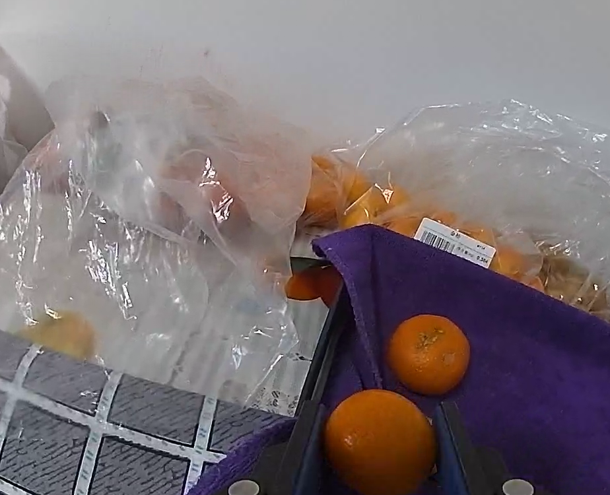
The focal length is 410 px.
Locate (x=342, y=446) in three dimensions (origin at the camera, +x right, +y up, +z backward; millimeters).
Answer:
(8, -50, -93)

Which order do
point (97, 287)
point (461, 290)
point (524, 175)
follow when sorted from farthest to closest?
point (524, 175) > point (461, 290) > point (97, 287)

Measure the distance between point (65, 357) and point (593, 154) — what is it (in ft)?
1.131

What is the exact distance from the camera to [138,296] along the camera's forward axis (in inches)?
7.07

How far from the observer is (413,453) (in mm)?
90

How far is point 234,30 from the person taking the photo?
0.325 m

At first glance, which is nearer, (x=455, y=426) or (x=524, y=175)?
(x=455, y=426)

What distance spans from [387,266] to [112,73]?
1.104 feet

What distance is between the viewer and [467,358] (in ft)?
0.593

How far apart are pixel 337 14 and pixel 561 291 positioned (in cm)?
29.6

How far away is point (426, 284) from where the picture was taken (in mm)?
238

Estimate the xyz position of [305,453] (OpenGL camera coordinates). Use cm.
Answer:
(-0.1, -4.7, -8.6)

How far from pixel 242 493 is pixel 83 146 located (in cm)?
20.1

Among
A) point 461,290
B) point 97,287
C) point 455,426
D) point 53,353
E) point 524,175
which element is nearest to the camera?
point 455,426

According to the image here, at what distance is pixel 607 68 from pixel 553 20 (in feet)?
0.228

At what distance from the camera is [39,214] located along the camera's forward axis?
0.174m

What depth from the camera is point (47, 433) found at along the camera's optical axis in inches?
4.92

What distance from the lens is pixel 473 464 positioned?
0.075 m

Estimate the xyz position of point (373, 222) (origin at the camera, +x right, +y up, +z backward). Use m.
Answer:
(0.047, 0.018, -0.277)

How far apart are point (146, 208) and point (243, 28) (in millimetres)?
216

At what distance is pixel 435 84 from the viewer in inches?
12.67

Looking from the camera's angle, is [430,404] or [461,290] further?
[461,290]

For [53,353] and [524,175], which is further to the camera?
[524,175]
